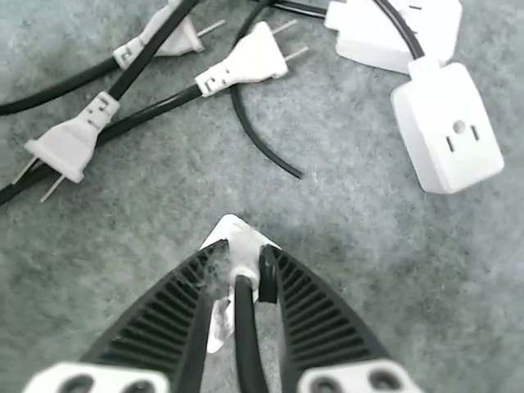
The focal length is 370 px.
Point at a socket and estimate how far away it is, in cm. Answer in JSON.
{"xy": [445, 134], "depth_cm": 15.4}
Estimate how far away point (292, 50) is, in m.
0.18
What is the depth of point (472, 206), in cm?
17.3
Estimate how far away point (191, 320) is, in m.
0.09
